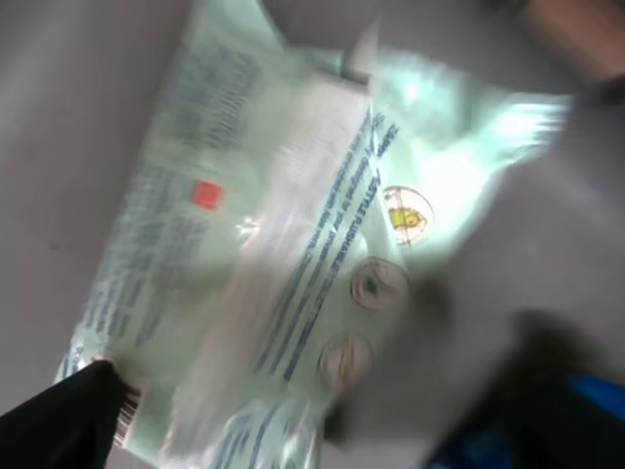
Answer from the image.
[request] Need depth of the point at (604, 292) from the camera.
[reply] 0.123 meters
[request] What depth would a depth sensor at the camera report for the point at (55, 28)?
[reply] 0.126 meters
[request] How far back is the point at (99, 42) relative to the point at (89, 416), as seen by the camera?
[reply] 0.047 meters
